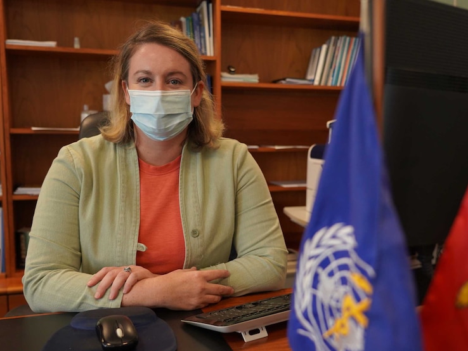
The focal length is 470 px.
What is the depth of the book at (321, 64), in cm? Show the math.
Opposite edges: (324, 43), (316, 85)
Physical size ~ 26.4 cm
Apparent size = sqrt((324 - 316)**2 + (85 - 43)**2) = 43 px
Depth = focal length * physical size / apparent size = 470 * 26.4 / 43 = 288.6 cm
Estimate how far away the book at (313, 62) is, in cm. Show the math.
Opposite edges: (316, 47), (309, 80)
Physical size ~ 21.5 cm
Apparent size = sqrt((316 - 309)**2 + (80 - 47)**2) = 34 px
Depth = focal length * physical size / apparent size = 470 * 21.5 / 34 = 297.2 cm
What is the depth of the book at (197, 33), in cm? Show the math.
Opposite edges: (197, 12), (201, 54)
Physical size ~ 24.0 cm
Apparent size = sqrt((201 - 197)**2 + (54 - 12)**2) = 42 px
Depth = focal length * physical size / apparent size = 470 * 24.0 / 42 = 268.6 cm
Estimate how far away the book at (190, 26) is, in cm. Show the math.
Opposite edges: (190, 16), (193, 40)
Physical size ~ 14.0 cm
Apparent size = sqrt((193 - 190)**2 + (40 - 16)**2) = 24 px
Depth = focal length * physical size / apparent size = 470 * 14.0 / 24 = 274.2 cm
